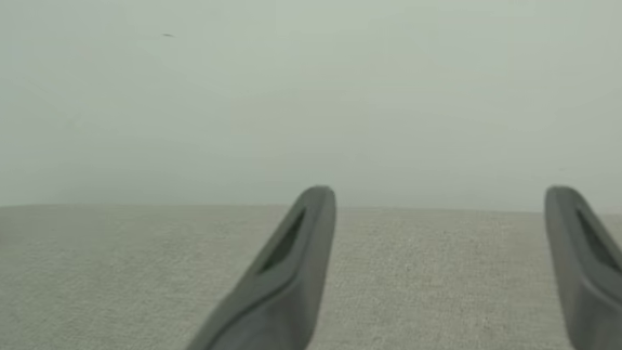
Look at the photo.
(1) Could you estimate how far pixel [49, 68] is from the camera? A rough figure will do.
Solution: Looks like 0.83 m.
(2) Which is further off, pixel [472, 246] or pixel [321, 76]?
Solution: The farther one is pixel [321, 76].
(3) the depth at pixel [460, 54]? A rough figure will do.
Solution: 0.58 m from the camera.
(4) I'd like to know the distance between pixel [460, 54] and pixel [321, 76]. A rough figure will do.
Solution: Around 0.17 m.
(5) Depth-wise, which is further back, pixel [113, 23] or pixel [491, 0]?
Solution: The farther one is pixel [113, 23].
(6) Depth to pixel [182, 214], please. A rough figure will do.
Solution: About 0.59 m from the camera.
